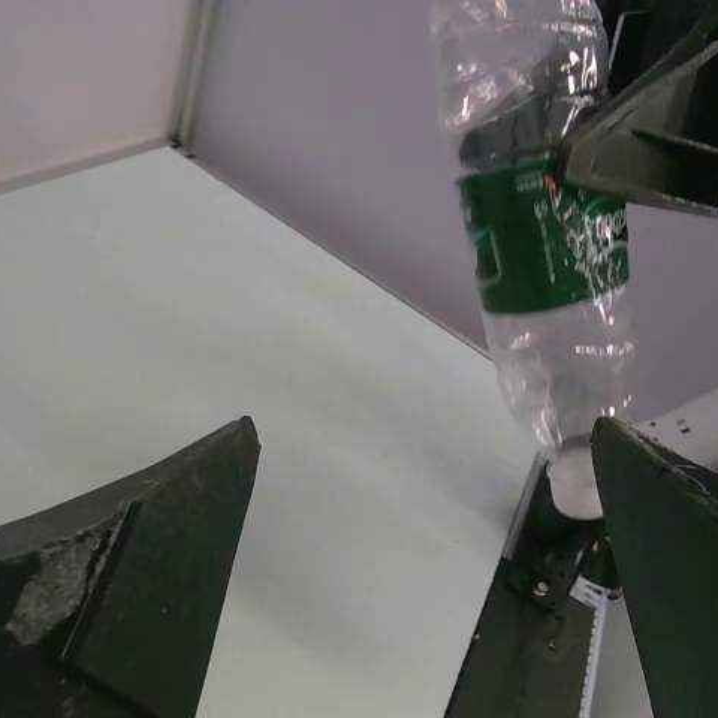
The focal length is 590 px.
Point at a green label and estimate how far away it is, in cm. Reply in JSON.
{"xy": [548, 240], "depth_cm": 21.2}
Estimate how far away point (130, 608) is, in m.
0.089
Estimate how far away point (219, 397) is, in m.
0.610
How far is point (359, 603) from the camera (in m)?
0.524
